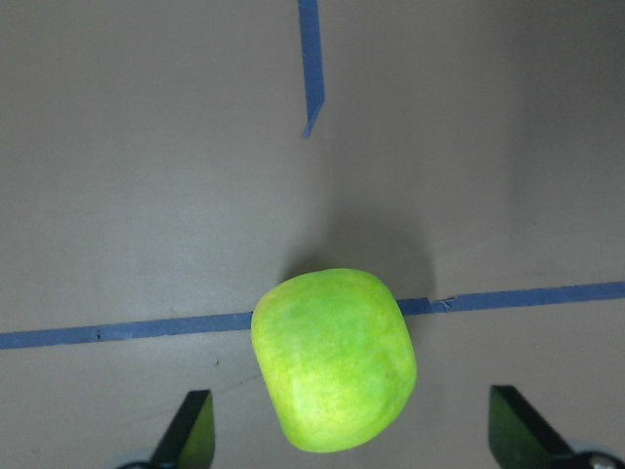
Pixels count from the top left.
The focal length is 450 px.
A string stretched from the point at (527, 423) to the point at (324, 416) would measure 95 millimeters.
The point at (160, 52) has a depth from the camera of 234 millimeters.
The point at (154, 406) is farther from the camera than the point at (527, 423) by 151 millimeters.
